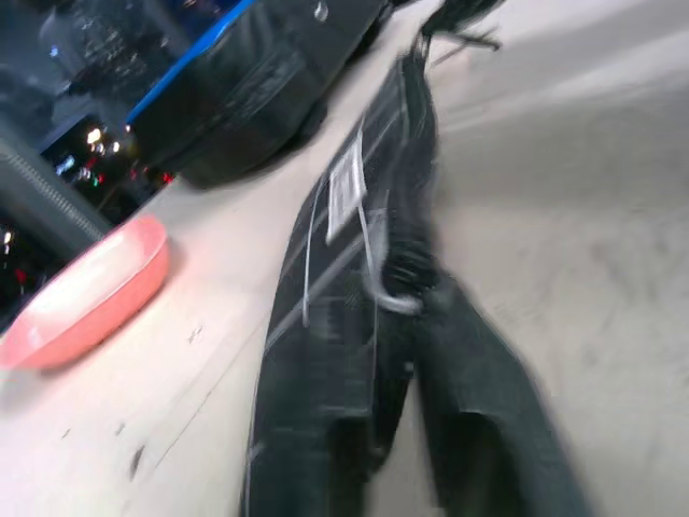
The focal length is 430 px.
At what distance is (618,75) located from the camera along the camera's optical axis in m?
0.223

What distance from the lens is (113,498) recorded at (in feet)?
0.598

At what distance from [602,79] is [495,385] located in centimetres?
23.4

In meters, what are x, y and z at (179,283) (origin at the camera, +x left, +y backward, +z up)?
(0.128, -0.330, -0.018)

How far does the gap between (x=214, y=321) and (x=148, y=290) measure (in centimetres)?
9.4

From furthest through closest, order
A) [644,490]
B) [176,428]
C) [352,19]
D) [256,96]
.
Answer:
1. [352,19]
2. [256,96]
3. [176,428]
4. [644,490]

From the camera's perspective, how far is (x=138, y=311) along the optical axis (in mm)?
331

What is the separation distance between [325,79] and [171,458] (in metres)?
0.367

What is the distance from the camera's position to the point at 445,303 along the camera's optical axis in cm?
7.0

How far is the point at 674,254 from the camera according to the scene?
13.0 cm

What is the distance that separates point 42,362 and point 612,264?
346 millimetres

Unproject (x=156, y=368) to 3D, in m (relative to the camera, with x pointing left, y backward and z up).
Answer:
(0.110, -0.249, -0.063)

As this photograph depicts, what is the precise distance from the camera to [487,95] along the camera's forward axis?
288 mm

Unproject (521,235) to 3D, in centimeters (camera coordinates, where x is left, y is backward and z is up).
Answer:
(-7.0, -17.0, 1.0)

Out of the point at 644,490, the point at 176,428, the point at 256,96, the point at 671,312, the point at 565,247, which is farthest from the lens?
the point at 256,96

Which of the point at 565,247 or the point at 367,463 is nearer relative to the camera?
the point at 367,463

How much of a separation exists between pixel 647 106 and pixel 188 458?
252 mm

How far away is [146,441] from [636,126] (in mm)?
263

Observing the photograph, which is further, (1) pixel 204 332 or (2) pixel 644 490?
(1) pixel 204 332

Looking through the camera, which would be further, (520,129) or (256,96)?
(256,96)

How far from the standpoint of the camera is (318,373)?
6.6 cm

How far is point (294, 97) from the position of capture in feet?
1.294

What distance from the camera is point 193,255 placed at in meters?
0.363
